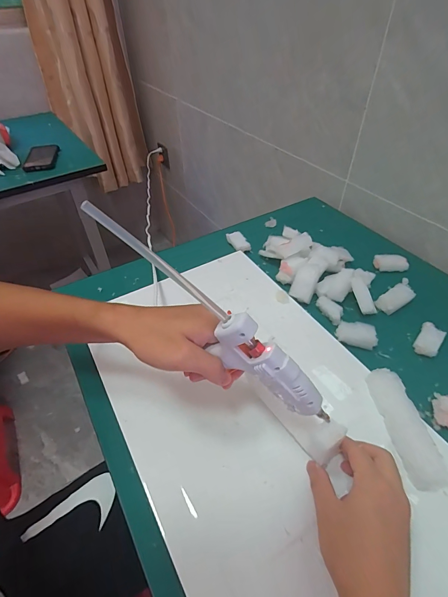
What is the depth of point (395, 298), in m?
0.497
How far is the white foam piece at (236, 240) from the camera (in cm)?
62.2
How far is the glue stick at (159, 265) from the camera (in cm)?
25.2
